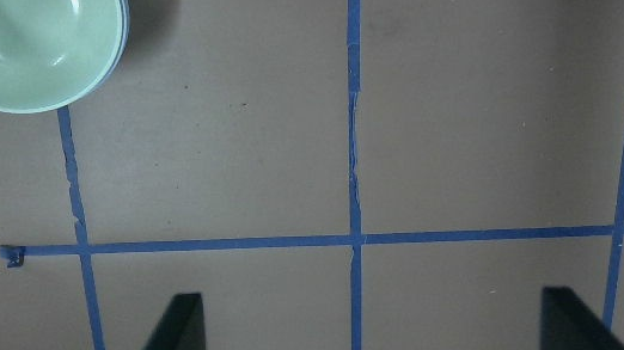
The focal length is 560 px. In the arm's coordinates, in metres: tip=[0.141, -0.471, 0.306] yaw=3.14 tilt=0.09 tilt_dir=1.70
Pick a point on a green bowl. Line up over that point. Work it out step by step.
Green bowl: at (36, 7)
Going straight down, the gripper lands at: (337, 98)
Error right in the image ≈ -0.233 m
Error up in the image ≈ 0.083 m
Image right, in the arm's axes = (cos(yaw), sin(yaw)) = (cos(3.14), sin(3.14)) = (-1.000, 0.002)
Image up, in the arm's axes = (-sin(yaw), cos(yaw)) = (-0.002, -1.000)
Move = error right × image right + error up × image up = -0.233 × (-1.000, 0.002) + 0.083 × (-0.002, -1.000) = (0.233, -0.083) m
New position = tip + move = (0.141, -0.471) + (0.233, -0.083) = (0.374, -0.554) m
Length of the move = √(0.233² + (-0.083)²) = 0.247 m
Lined up to begin with (within 0.02 m)? 0.247 ≥ 0.02, so no
